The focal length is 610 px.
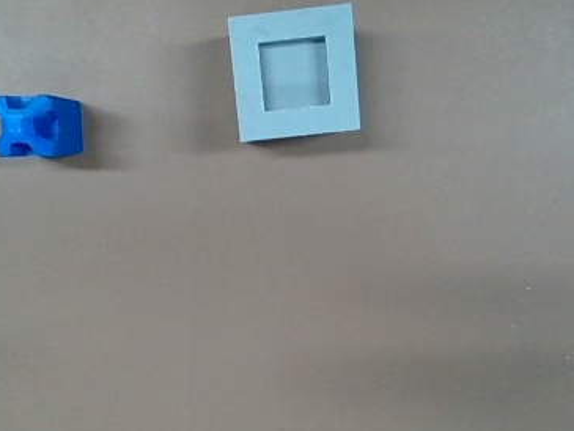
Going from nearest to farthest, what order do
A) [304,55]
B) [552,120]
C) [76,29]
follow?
[304,55]
[76,29]
[552,120]

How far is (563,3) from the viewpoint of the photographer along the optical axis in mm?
537

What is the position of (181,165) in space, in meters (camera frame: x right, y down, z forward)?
(-0.093, -0.043, 0.531)

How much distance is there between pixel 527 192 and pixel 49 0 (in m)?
0.446

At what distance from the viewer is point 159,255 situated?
21.13 inches

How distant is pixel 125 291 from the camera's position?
538 millimetres

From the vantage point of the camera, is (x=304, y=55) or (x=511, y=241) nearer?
(x=304, y=55)

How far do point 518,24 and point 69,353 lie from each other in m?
0.489

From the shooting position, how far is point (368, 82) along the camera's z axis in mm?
534

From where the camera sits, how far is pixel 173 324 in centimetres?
54.4

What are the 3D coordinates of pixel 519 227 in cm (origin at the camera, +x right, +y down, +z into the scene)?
(20.6, 1.1, 55.6)

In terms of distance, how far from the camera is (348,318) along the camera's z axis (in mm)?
553

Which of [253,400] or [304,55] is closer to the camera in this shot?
[304,55]

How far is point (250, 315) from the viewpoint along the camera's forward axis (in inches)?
21.55

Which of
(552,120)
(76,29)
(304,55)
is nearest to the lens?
(304,55)

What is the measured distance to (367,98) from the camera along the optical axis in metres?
0.535

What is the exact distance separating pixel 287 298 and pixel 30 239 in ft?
0.776

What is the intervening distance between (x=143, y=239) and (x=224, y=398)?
16.6cm

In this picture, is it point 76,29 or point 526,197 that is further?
point 526,197

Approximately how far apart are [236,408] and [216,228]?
170 millimetres

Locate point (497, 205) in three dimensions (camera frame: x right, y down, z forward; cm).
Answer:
(18.6, -0.8, 55.3)

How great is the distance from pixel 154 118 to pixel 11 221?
15.8 cm

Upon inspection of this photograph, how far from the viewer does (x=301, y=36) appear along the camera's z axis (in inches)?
17.76
